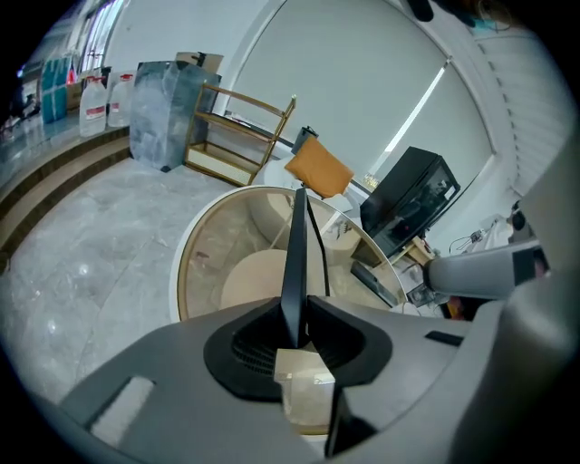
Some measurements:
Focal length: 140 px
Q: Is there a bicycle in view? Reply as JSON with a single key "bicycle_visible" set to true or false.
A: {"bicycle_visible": false}
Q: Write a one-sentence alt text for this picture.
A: A fisheye wrist-camera view of a dark gripper over a round glass-topped table in a room with a pale, shiny floor.
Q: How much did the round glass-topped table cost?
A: Can't tell from the photo
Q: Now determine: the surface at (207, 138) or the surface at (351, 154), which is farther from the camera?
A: The surface at (351, 154)
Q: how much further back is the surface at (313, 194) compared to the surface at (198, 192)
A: About 9.4in
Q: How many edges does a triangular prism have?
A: Nine edges
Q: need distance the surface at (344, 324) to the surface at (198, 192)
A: About 42.5in
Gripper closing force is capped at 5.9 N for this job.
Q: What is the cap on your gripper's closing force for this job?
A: My gripper's closing force is capped at 5.9 N.
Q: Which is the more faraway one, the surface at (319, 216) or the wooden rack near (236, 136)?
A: The wooden rack near (236, 136)
